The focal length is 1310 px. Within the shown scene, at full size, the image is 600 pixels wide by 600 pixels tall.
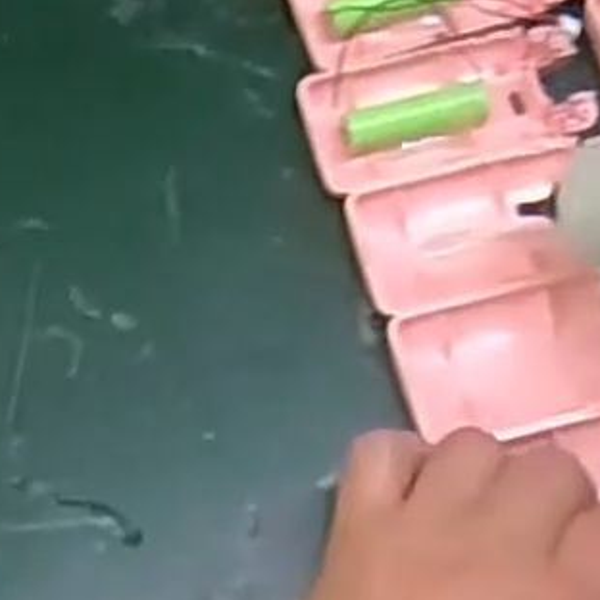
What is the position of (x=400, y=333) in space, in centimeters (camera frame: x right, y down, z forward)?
(3.2, 1.1, 42.4)

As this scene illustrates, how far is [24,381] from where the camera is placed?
0.42 metres

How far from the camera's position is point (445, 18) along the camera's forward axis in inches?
18.18

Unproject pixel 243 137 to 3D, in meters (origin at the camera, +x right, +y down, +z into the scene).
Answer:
(-0.020, -0.057, 0.458)

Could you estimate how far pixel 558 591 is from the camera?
33.5 cm

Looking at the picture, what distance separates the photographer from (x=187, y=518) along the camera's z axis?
0.41 m

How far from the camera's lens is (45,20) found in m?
0.47

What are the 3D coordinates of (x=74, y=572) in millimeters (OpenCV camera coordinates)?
(-70, 84, 402)

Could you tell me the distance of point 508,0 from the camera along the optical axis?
47.0cm

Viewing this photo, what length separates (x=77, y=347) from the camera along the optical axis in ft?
1.40

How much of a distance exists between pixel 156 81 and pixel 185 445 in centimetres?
13.3

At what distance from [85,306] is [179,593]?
0.325ft

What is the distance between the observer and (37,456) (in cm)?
41.5

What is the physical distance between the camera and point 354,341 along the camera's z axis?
0.43 metres

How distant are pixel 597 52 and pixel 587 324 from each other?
9.8 cm

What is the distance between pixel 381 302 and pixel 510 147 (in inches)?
2.85
